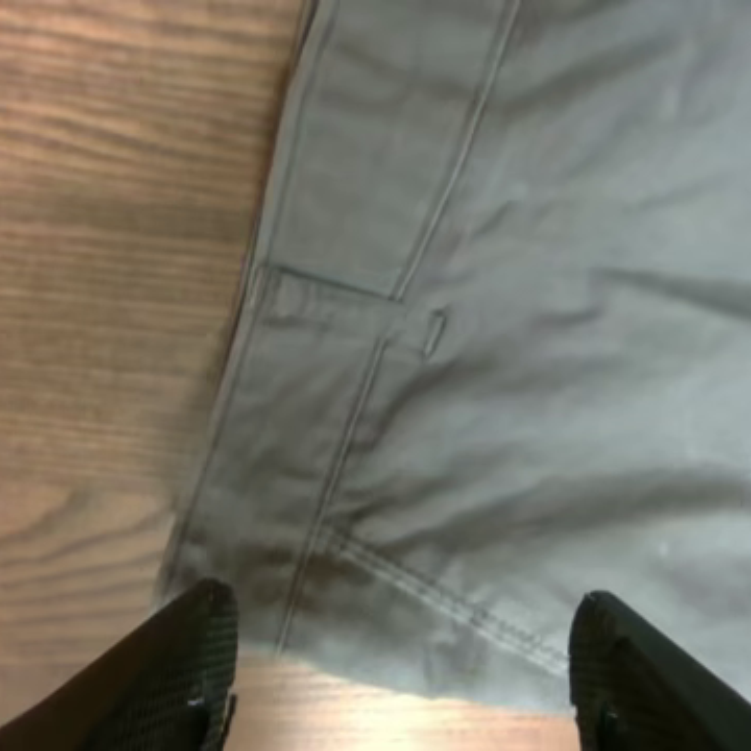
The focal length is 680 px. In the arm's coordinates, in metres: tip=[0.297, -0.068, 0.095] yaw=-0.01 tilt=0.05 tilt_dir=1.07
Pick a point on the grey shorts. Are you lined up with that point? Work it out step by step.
Grey shorts: pixel (653, 347)
Where the gripper would land: (398, 348)
Offset right in the picture ~ 0.072 m
Offset up in the picture ~ 0.001 m
Picture right, in the arm's axes = (cos(yaw), sin(yaw)) = (cos(-0.01), sin(-0.01)) = (1.000, -0.010)
Picture up, in the arm's axes = (-sin(yaw), cos(yaw)) = (0.010, 1.000)
Move = offset right * picture right + offset up * picture up = 0.072 * (1.000, -0.010) + 0.001 * (0.010, 1.000) = (0.072, 0.000) m
New position = tip + move = (0.297, -0.068) + (0.072, 0.000) = (0.369, -0.068) m
Distance to move = sqrt(0.072**2 + 0.000**2) = 0.072 m
Lined up (within 0.02 m)? 0.072 >= 0.02, so no
